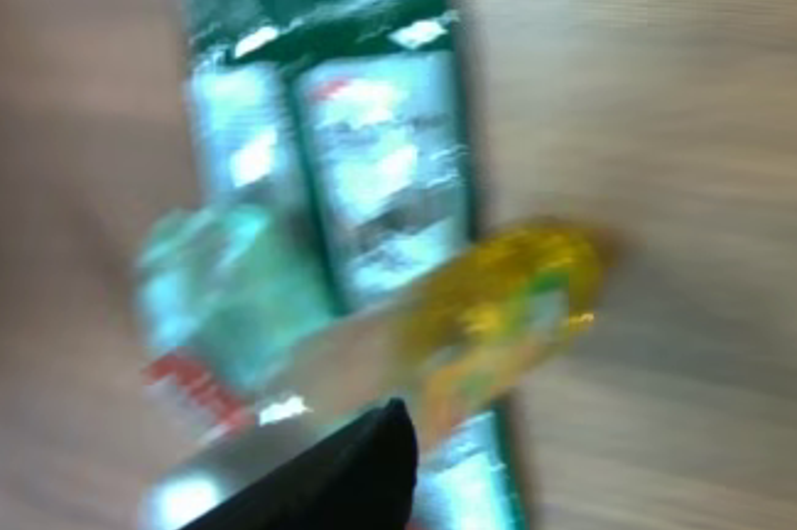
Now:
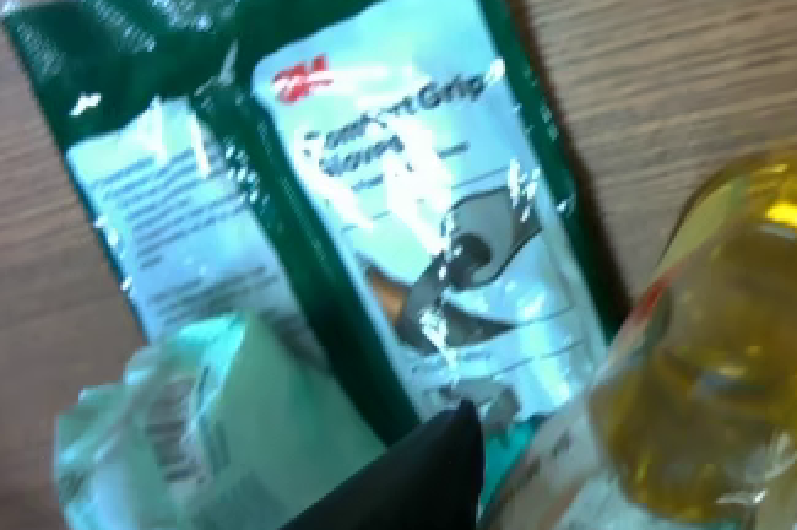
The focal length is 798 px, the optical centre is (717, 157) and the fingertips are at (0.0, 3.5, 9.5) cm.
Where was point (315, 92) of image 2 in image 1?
[340, 96]
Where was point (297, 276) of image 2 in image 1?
[303, 196]
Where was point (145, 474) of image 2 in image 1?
[195, 280]
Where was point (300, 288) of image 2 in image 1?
[302, 203]
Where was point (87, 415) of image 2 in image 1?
[166, 235]
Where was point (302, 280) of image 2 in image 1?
[304, 200]
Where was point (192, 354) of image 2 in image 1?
[230, 226]
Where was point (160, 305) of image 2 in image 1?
[224, 182]
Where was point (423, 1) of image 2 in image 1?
[416, 64]
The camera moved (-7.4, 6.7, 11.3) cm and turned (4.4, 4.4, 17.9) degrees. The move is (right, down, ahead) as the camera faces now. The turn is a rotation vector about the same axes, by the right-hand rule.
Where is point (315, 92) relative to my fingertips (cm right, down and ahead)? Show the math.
Same point in image 1: (340, 96)
Lens distortion: small
With the camera's turn undone = (340, 96) rotated by (-4.4, -4.4, -17.9) degrees = (271, 289)
Disparity in y = 289 − 92 = 197 px
Pixels from centre = 289 − 157 = 132 px
Depth = (focal length × move down − pixels from centre × move ahead) ÷ disparity = (798 × 6.7 − 132 × 11.3) ÷ 197 = (5346.6 − 1491.6) ÷ 197 = 3855 ÷ 197 = 19.6 cm
Right of the camera = (x − centre x) × depth ÷ focal length = (315 − 717) × 19.6 ÷ 798 = -9.9 cm
Down from the camera = (y − centre y) × depth ÷ focal length = (92 − 157) × 19.6 ÷ 798 = -1.6 cm
From the fingertips = (right, down, depth) − fingertips = (-9.9, -1.6, 19.6) − (0.0, 3.5, 9.5) = (-9.9, -5.1, 10.1) cm
Between the fingers? no
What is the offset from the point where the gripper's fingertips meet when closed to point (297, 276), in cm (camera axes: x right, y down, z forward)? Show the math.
Same point in image 1: (303, 196)
Lens distortion: small
With the camera's turn undone = (303, 196) rotated by (-4.4, -4.4, -17.9) degrees = (261, 403)
Disparity in y = 403 − 276 = 127 px
Pixels from centre = 403 − 157 = 246 px
Depth = (focal length × move down − pixels from centre × move ahead) ÷ disparity = (798 × 6.7 − 246 × 11.3) ÷ 127 = (5346.6 − 2779.8) ÷ 127 = 2566.8 ÷ 127 = 20.2 cm
Right of the camera = (x − centre x) × depth ÷ focal length = (297 − 717) × 20.2 ÷ 798 = -10.6 cm
Down from the camera = (y − centre y) × depth ÷ focal length = (276 − 157) × 20.2 ÷ 798 = 3.0 cm
From the fingertips = (right, down, depth) − fingertips = (-10.6, 3.0, 20.2) − (0.0, 3.5, 9.5) = (-10.6, -0.5, 10.7) cm
Between the fingers? no
